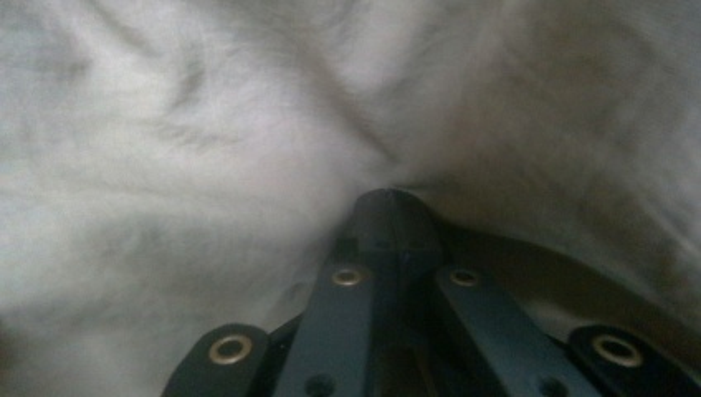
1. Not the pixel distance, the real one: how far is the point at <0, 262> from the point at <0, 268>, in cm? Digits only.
0.2
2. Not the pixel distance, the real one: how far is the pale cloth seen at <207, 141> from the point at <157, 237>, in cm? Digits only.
3.4
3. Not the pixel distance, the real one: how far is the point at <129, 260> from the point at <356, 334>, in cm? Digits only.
8.7
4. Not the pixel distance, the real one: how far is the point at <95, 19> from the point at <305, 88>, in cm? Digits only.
6.3
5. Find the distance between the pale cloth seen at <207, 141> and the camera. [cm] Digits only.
10.5
